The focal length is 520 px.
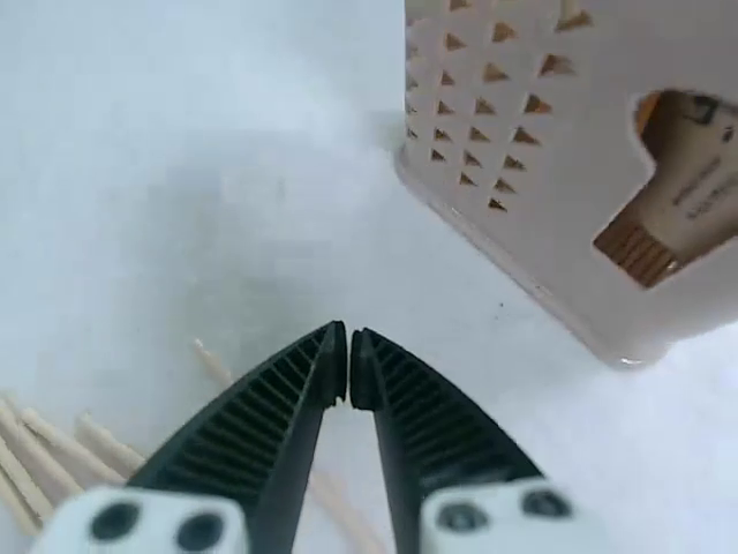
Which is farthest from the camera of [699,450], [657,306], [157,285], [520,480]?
[157,285]

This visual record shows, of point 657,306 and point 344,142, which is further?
point 344,142

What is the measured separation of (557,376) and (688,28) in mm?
146

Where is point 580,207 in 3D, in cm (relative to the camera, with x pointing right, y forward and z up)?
(6.7, 16.2, 1.9)

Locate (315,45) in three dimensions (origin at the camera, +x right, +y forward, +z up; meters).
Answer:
(-0.026, 0.291, 0.124)

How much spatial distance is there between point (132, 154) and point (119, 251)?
56 millimetres

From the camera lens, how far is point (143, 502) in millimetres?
75

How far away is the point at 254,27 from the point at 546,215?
0.21m

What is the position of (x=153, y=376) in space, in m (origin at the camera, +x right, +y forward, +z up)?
(-0.088, 0.222, -0.045)

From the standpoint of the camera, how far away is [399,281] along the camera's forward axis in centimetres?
23.1

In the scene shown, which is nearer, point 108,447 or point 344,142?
point 108,447

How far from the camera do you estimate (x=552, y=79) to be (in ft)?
0.44

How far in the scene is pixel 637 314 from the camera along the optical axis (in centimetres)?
18.0

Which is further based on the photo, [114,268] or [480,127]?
[114,268]

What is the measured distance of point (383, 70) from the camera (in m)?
0.28

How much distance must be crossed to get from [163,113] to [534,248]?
202 mm

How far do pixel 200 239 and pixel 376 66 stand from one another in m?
0.13

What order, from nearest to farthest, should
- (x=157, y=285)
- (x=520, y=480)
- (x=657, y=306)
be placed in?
(x=520, y=480) → (x=657, y=306) → (x=157, y=285)

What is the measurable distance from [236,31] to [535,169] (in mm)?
211

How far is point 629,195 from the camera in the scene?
14.2cm

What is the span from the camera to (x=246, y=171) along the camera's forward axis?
25.9 cm

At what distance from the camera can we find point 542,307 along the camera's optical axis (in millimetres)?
223

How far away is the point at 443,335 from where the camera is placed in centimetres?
22.1
